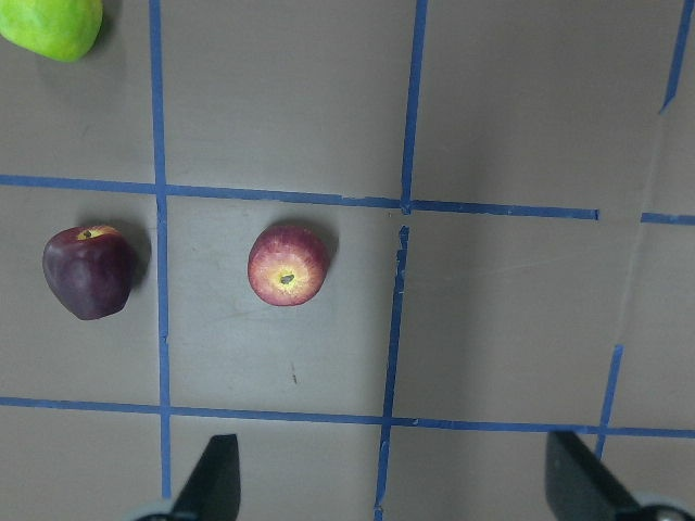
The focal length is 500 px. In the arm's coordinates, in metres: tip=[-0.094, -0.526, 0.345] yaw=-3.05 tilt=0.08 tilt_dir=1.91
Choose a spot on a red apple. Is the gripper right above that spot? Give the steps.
Red apple: at (88, 259)
Where the gripper would land: (358, 252)
Error right in the image ≈ -0.239 m
Error up in the image ≈ 0.009 m
Image right, in the arm's axes = (cos(yaw), sin(yaw)) = (cos(-3.05), sin(-3.05)) = (-0.996, -0.091)
Image up, in the arm's axes = (-sin(yaw), cos(yaw)) = (0.091, -0.996)
Move = error right · image right + error up · image up = -0.239 · (-0.996, -0.091) + 0.009 · (0.091, -0.996) = (0.239, 0.013) m
Goal = tip + move = (-0.094, -0.526) + (0.239, 0.013) = (0.145, -0.513) m
Length of the move = √(0.239² + 0.013²) = 0.239 m
Lined up (within 0.02 m)? 0.239 ≥ 0.02, so no
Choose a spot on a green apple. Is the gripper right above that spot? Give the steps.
Green apple: at (59, 29)
Where the gripper would land: (358, 252)
Error right in the image ≈ -0.237 m
Error up in the image ≈ 0.197 m
Image right, in the arm's axes = (cos(yaw), sin(yaw)) = (cos(-3.05), sin(-3.05)) = (-0.996, -0.091)
Image up, in the arm's axes = (-sin(yaw), cos(yaw)) = (0.091, -0.996)
Move = error right · image right + error up · image up = -0.237 · (-0.996, -0.091) + 0.197 · (0.091, -0.996) = (0.254, -0.175) m
Goal = tip + move = (-0.094, -0.526) + (0.254, -0.175) = (0.160, -0.701) m
Length of the move = √(0.254² + (-0.175)²) = 0.308 m
Lined up (within 0.02 m)? 0.308 ≥ 0.02, so no
